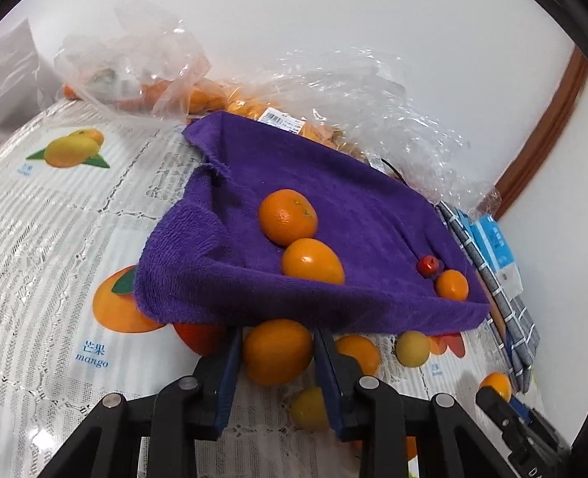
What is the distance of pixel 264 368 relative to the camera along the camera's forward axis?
99 mm

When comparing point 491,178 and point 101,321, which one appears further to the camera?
point 491,178

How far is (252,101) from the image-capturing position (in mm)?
330

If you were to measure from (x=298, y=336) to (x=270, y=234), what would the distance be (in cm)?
8.3

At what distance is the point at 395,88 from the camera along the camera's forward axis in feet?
1.301

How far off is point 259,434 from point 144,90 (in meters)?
0.293

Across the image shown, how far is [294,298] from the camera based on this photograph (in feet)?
0.401

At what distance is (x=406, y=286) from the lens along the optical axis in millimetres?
226

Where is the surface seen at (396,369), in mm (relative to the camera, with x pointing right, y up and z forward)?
(77, -92, 160)

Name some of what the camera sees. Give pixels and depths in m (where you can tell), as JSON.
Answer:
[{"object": "orange", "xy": [277, 352], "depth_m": 0.099}, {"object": "bench", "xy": [50, 237]}]

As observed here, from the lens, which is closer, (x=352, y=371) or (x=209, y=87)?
(x=352, y=371)

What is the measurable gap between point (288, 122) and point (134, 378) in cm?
33.9

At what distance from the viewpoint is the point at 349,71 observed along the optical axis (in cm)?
37.2

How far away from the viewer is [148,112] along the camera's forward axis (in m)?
0.236

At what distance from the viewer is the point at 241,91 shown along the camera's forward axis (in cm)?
33.0

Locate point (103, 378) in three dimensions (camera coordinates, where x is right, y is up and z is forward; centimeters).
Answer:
(-8.3, -5.8, 7.7)

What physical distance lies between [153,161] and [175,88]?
6.8 centimetres

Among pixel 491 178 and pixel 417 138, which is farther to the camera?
pixel 491 178
